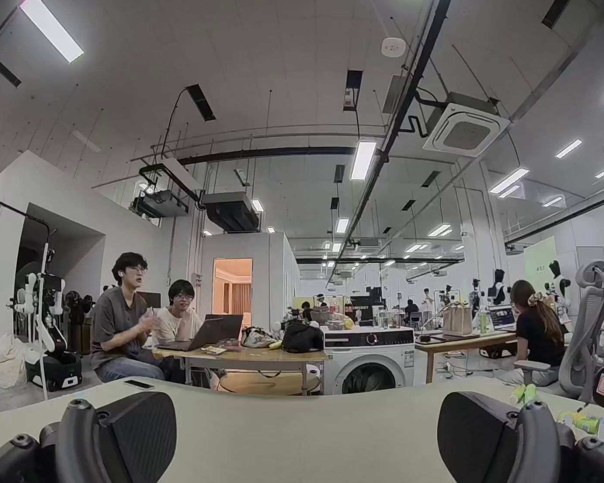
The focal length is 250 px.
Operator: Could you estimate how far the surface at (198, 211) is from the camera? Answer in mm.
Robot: The surface at (198, 211) is at a depth of 6405 millimeters.
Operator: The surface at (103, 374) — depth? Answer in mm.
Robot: The depth of the surface at (103, 374) is 1036 millimeters.
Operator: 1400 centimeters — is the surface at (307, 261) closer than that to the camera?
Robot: yes
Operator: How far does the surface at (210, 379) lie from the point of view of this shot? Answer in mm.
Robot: The depth of the surface at (210, 379) is 1554 millimeters.
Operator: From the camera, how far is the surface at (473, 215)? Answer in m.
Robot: Looking through the camera, the surface at (473, 215) is about 5.838 meters away.
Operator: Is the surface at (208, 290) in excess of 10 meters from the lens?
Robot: no
